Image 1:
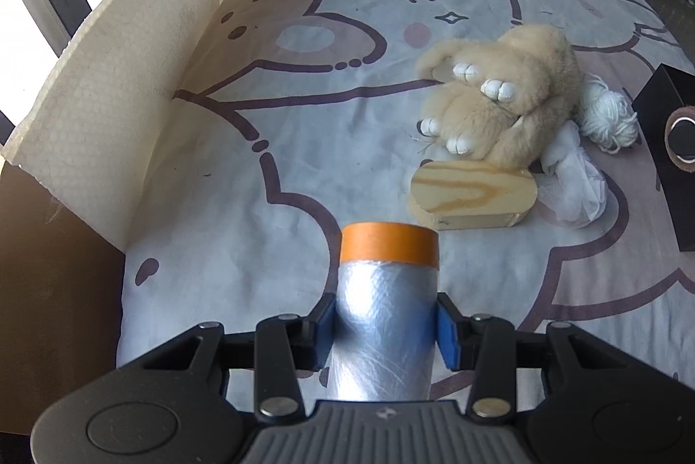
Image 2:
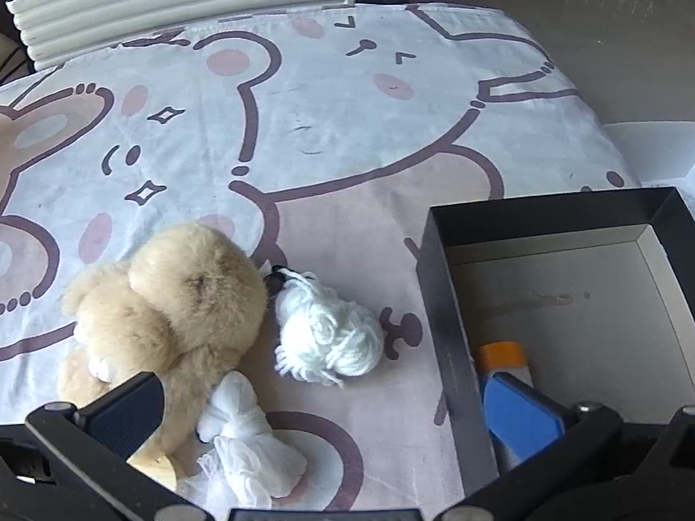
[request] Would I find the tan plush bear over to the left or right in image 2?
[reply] Left
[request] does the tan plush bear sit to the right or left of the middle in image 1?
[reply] Right
